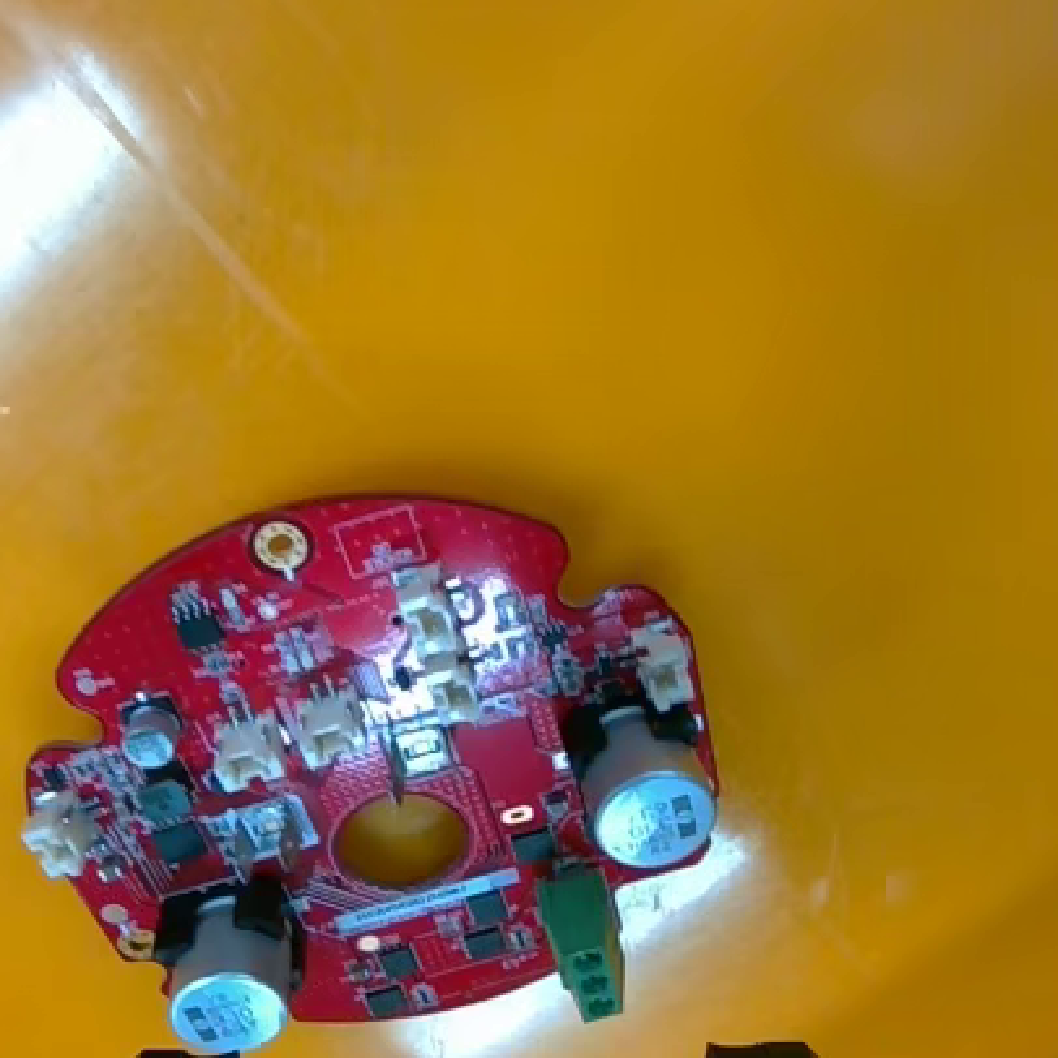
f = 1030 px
the round red circuit board est. width	0.093 m
